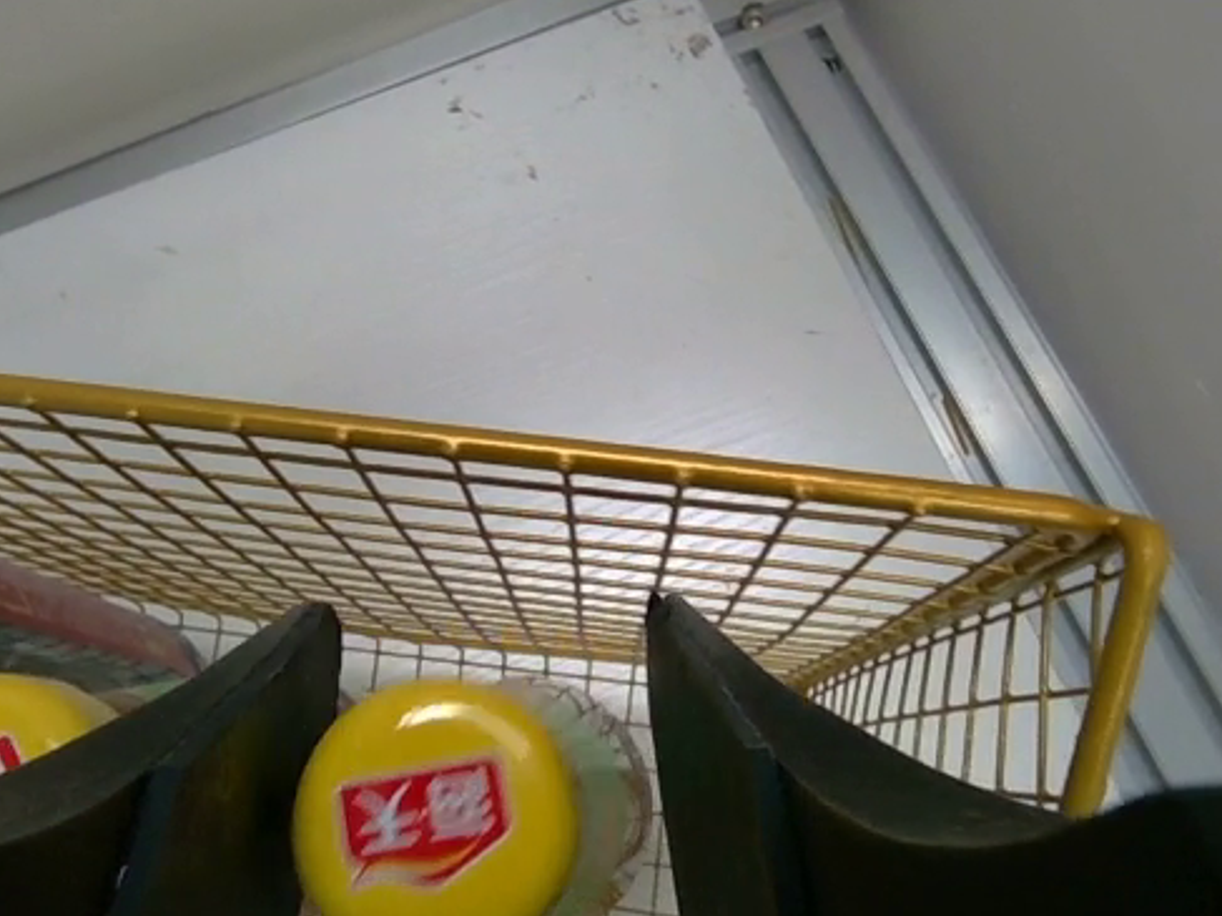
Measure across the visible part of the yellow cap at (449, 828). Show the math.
Actual size ≈ 3.2 cm
Edge pixels: (294, 828), (575, 828)
Size in pixels = 575 − 294 = 281 px
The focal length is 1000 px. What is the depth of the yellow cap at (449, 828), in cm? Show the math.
Depth = focal length × actual size ÷ size in pixels = 1000 × 3.2 ÷ 281 = 11.4 cm
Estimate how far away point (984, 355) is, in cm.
37.9
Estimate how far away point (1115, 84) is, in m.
0.324
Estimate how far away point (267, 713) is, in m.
0.113
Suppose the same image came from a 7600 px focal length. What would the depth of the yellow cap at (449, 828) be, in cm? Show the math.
Depth = focal length × actual size ÷ size in pixels = 7600 × 3.2 ÷ 281 = 86.5 cm
